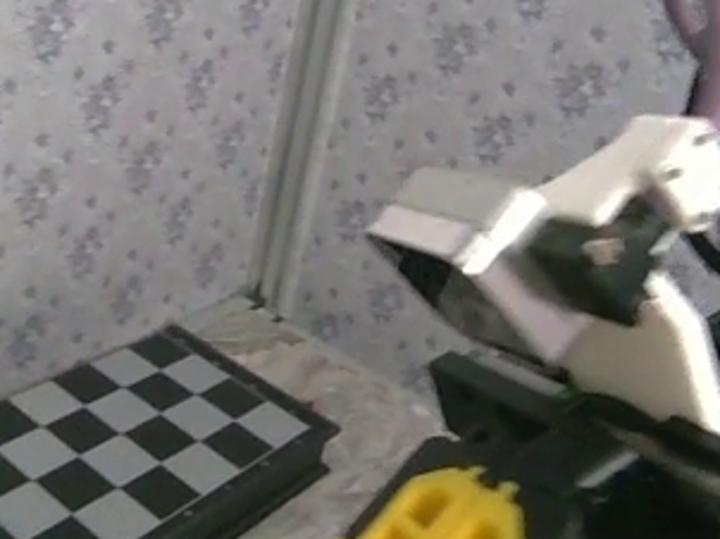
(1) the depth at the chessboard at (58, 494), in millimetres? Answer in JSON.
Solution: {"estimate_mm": 589}
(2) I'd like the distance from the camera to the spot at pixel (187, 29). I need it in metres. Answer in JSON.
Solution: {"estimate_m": 0.752}
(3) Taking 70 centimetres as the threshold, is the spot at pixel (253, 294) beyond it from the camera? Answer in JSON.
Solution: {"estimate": true}
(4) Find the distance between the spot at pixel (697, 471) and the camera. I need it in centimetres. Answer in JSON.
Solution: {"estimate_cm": 21.4}
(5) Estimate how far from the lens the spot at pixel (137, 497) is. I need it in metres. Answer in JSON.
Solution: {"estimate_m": 0.607}
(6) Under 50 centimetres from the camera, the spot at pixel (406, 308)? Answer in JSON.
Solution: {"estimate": false}
